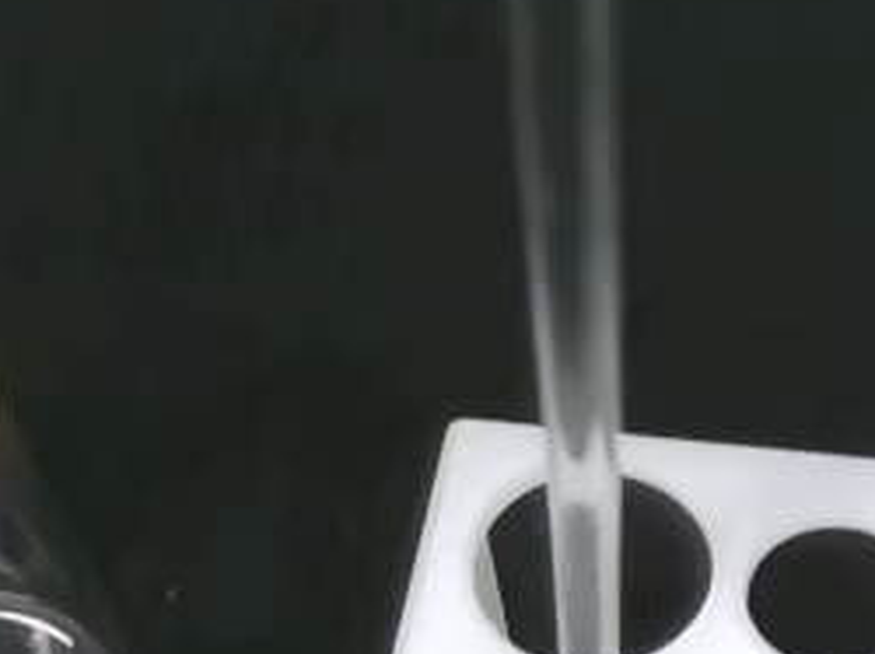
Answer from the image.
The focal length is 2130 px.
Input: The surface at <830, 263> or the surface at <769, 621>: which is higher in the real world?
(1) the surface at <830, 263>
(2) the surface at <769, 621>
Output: 2
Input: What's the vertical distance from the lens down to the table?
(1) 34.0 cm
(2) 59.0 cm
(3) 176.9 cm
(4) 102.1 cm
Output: 1
